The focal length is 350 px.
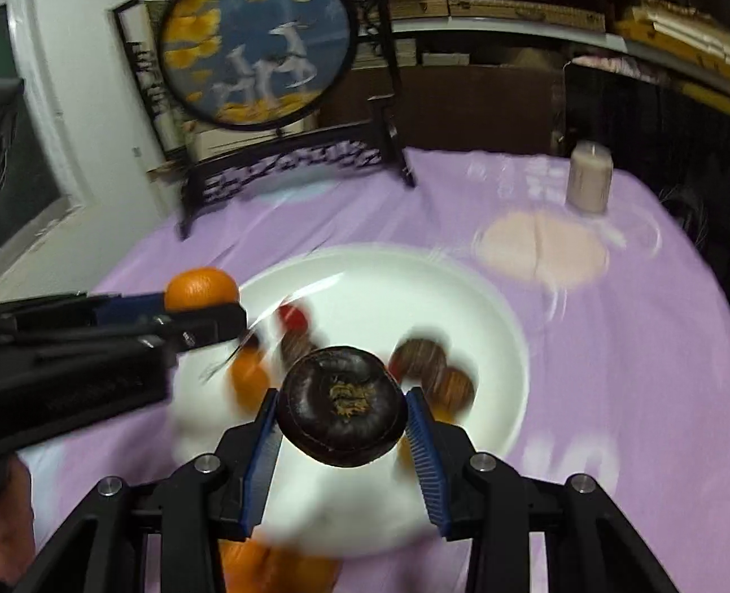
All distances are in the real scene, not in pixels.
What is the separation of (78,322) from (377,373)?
13.9cm

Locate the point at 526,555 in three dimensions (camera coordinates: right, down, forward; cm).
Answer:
(3.1, 4.8, 4.6)

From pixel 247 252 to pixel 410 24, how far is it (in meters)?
1.010

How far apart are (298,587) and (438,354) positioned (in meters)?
0.170

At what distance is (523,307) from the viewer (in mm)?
289

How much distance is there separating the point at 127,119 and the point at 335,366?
152.7cm

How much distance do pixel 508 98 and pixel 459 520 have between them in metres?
1.191

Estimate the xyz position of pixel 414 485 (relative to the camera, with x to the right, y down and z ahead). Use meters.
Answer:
(0.030, 0.111, 0.182)

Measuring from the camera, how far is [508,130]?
38.65 inches

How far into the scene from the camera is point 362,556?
0.158 m

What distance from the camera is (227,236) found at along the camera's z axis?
45.3 centimetres

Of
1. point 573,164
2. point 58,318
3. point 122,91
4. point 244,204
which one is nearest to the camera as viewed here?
point 58,318

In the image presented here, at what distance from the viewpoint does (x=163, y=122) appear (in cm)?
44.2

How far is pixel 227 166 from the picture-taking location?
1.688ft

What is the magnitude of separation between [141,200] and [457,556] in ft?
5.157

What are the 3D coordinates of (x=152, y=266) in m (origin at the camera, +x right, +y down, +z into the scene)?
(-0.316, -0.048, 0.447)

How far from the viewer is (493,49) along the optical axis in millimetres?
897

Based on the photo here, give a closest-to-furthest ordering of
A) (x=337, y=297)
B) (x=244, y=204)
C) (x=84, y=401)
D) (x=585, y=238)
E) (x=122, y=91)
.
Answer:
(x=84, y=401) < (x=337, y=297) < (x=585, y=238) < (x=244, y=204) < (x=122, y=91)

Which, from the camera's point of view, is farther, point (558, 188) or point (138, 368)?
point (558, 188)

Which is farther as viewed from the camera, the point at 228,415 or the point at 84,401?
the point at 228,415

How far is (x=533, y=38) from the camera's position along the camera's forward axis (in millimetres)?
817

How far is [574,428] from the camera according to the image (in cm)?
19.5

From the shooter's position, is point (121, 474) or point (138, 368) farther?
point (121, 474)
